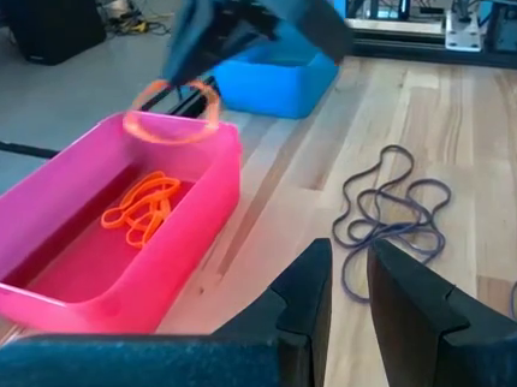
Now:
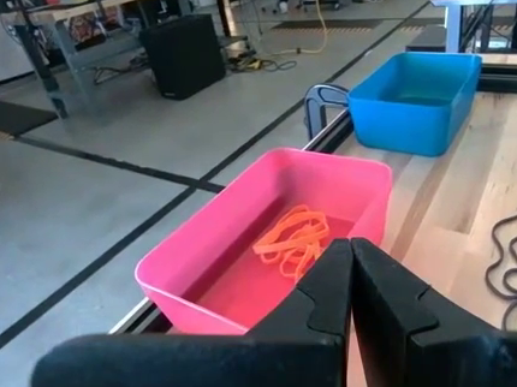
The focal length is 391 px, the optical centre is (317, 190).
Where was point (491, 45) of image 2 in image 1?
[379, 14]
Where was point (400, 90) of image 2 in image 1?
[273, 53]
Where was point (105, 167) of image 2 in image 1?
out of view
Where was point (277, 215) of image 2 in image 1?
[130, 184]
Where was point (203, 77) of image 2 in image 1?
[77, 39]
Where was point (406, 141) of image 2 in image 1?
[270, 103]
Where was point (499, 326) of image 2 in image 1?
[338, 272]
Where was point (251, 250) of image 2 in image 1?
[98, 222]
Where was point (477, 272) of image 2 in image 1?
[326, 225]
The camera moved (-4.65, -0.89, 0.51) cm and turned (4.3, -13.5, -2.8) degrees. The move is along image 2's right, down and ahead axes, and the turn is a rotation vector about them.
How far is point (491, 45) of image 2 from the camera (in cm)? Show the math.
Match in image 1: (379, 14)
Lens distortion: small
Without the rotation = (379, 14) rotated by (-4.3, 13.5, 2.8) degrees = (484, 43)
Shift in x = 484 − 491 = -7 px, too small to triangulate
Estimated depth ≈ 265.6 cm
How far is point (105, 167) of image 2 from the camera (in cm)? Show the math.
Match in image 1: out of view, so can't triangulate
Estimated depth ≈ 244.5 cm
